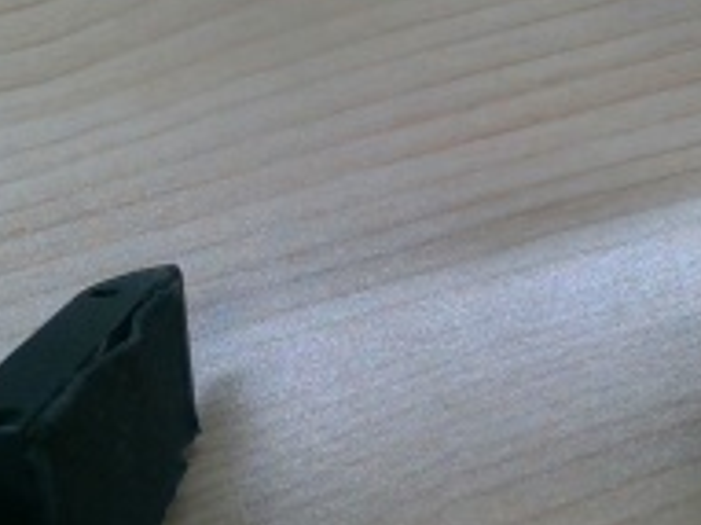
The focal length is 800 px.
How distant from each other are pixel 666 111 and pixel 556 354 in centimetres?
4.7

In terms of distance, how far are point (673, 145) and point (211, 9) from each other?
8.2 cm

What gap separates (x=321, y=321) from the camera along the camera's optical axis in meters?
0.111

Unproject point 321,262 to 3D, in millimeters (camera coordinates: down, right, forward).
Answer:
(0, -4, 116)

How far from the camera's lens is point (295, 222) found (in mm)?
119

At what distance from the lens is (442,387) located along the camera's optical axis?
0.345ft

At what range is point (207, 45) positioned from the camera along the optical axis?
13.7cm

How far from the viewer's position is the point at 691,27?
0.134m

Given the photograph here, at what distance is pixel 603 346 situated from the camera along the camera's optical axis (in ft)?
0.349

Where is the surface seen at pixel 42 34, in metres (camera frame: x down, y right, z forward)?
(-0.039, -0.053, 0.141)

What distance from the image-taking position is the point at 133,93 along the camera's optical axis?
0.436ft

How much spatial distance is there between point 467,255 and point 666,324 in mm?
29

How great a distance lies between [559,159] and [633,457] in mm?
47

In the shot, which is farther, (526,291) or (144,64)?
(144,64)

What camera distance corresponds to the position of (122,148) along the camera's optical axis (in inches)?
5.03

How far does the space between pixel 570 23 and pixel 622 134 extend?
25 millimetres

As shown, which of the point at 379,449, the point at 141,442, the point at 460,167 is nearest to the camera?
the point at 141,442

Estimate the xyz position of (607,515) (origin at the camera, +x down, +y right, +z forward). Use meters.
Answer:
(0.031, 0.032, 0.096)

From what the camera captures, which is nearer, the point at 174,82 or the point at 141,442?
the point at 141,442

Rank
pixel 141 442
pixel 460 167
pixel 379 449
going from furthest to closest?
1. pixel 460 167
2. pixel 379 449
3. pixel 141 442

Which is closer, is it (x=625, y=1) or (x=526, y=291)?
(x=526, y=291)

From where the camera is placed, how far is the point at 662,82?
0.128 meters
